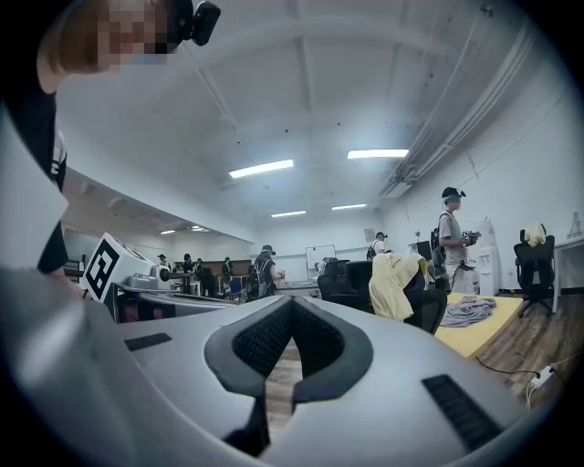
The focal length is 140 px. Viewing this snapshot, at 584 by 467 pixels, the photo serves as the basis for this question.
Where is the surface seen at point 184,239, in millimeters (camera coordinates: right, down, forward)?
(-5239, 404, 5658)

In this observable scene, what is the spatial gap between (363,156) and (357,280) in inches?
98.69

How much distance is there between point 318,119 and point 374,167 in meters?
2.232

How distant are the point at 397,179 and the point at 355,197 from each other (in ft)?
6.710

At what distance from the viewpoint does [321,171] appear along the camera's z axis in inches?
150.13

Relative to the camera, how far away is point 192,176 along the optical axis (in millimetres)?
2975

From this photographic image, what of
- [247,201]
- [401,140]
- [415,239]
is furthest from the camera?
[247,201]

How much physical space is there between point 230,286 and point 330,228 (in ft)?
14.373

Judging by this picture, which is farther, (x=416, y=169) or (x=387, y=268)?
(x=416, y=169)

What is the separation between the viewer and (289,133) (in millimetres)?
2630

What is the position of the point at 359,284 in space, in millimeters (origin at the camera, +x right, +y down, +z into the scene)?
(298, 238, 563)

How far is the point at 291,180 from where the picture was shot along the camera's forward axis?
4.147m

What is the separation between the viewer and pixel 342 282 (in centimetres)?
153.7

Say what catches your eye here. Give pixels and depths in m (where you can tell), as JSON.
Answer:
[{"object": "garment", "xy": [392, 283], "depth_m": 0.365}, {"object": "chair", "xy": [429, 308]}]

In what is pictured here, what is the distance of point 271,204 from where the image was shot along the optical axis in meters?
5.613

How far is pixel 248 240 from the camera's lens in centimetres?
563.3

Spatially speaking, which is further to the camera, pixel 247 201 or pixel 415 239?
pixel 247 201

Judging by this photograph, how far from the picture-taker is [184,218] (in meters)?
2.854
